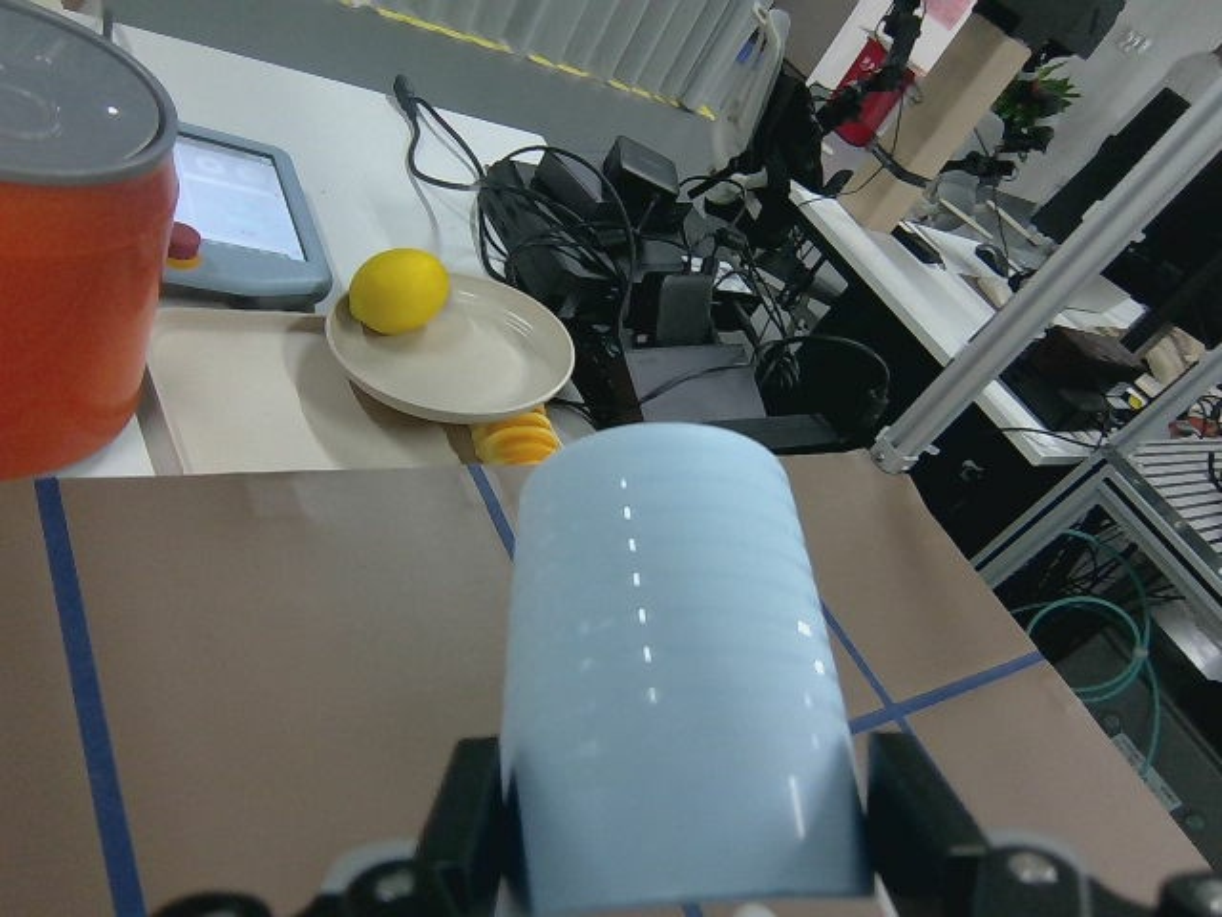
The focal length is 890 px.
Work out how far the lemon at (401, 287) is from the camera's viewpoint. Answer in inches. About 27.7 in.
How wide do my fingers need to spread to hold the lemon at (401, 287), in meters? 0.077 m or so.
